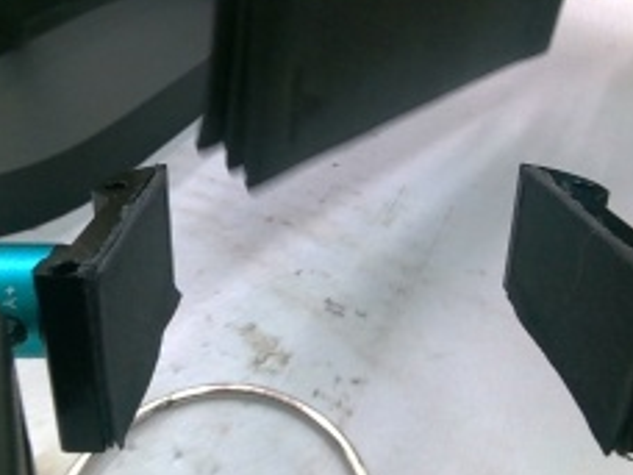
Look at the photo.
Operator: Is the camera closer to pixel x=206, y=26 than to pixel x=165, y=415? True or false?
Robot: False.
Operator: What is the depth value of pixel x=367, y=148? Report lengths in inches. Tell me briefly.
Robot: In this image, the depth of pixel x=367, y=148 is roughly 11.5 in.
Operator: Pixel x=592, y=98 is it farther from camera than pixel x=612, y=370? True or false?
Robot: True.
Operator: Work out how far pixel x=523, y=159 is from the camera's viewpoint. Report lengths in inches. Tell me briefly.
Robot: The distance between the lens and pixel x=523, y=159 is 11.5 in.
